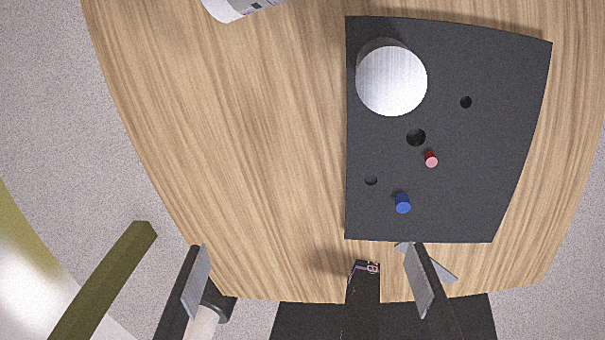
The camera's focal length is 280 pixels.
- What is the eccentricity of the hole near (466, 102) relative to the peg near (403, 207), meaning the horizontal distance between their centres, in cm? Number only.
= 10.3
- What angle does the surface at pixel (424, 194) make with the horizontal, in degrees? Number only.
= 0
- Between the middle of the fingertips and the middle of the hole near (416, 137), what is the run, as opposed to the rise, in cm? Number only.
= 6.5
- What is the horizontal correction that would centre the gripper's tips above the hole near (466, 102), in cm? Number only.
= 10.6
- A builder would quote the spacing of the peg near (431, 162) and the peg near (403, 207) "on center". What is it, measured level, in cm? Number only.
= 4.8
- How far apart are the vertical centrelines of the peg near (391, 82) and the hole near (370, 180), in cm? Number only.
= 10.0
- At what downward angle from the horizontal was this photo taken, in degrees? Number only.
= 55
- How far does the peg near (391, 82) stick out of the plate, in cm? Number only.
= 4.7
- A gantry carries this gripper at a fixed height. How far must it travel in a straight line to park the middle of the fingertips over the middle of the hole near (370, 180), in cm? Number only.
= 5.6
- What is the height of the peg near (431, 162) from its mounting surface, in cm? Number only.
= 0.9
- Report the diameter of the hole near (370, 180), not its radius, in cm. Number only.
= 1.1
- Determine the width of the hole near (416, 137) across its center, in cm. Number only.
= 1.7
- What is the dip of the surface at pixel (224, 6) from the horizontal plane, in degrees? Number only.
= 42
